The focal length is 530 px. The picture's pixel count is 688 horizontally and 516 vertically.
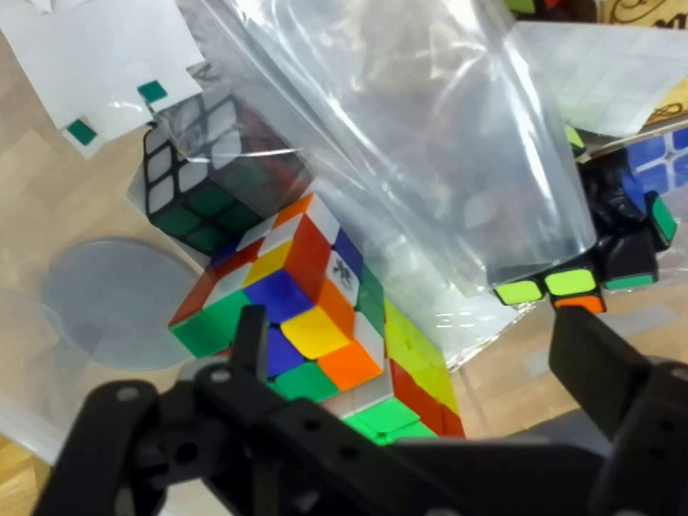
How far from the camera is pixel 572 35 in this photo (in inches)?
6.48

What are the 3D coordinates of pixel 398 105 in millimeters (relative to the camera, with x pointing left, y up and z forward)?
(-19, 53, 185)

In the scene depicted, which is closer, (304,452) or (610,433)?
(304,452)

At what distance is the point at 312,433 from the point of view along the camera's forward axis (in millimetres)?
89

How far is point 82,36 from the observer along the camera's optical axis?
0.175 meters

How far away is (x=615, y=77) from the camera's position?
181mm

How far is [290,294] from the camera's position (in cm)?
17.4

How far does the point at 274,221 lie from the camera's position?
215mm

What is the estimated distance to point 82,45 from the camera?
17.5cm

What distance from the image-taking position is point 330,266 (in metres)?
0.198

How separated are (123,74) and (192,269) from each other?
0.948 feet

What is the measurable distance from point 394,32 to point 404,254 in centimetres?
9.2

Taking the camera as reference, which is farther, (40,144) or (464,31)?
(40,144)

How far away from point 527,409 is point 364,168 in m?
0.131

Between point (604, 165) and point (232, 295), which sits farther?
point (604, 165)

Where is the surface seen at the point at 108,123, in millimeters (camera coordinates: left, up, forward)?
(80, 46, 176)

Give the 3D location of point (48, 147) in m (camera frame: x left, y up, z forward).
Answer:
(0.220, 0.083, 0.381)

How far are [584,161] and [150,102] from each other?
16.8cm

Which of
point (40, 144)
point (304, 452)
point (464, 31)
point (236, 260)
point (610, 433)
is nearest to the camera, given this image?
point (304, 452)

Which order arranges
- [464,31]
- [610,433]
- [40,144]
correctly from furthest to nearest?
1. [40,144]
2. [464,31]
3. [610,433]

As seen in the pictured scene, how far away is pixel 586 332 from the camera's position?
145 mm

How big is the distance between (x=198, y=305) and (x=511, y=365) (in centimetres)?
15.1
